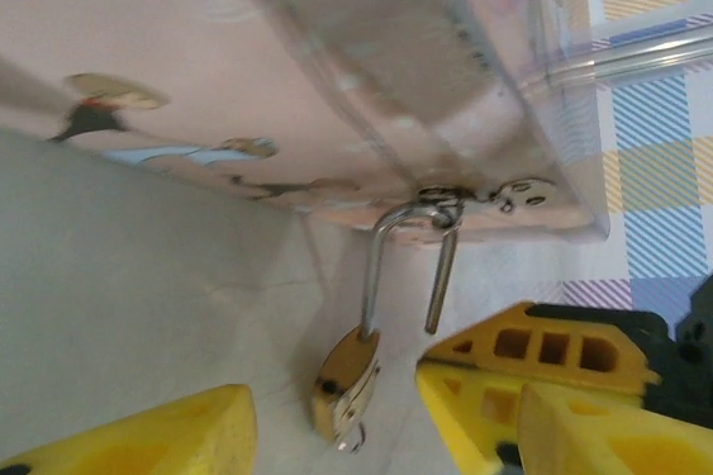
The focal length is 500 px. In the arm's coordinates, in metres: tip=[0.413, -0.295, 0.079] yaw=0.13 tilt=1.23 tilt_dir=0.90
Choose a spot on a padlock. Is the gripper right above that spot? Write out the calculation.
Padlock: pixel (345, 380)
Spot straight below the gripper: (174, 401)
Offset right in the image ≈ 0.046 m
Offset up in the image ≈ 0.003 m
Image right, in the arm's axes = (cos(yaw), sin(yaw)) = (cos(0.13), sin(0.13)) = (0.992, 0.130)
Image up, in the arm's axes = (-sin(yaw), cos(yaw)) = (-0.130, 0.992)
Move = offset right × image right + offset up × image up = 0.046 × (0.992, 0.130) + 0.003 × (-0.130, 0.992) = (0.045, 0.009) m
Goal = tip + move = (0.413, -0.295) + (0.045, 0.009) = (0.458, -0.286) m
Distance to move = √(0.045² + 0.009²) = 0.046 m
Lined up (within 0.02 m)? 0.046 ≥ 0.02, so no
